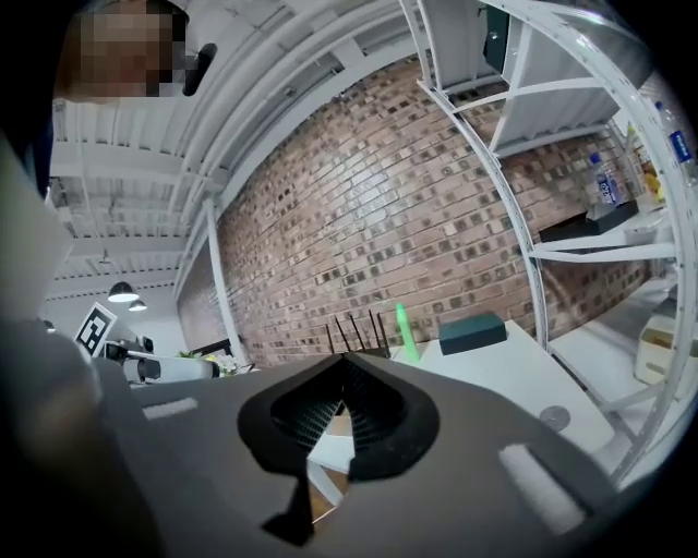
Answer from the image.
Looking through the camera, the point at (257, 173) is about 119cm away.
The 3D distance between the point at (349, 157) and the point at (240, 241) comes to 121cm.
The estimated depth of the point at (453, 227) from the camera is 61cm.
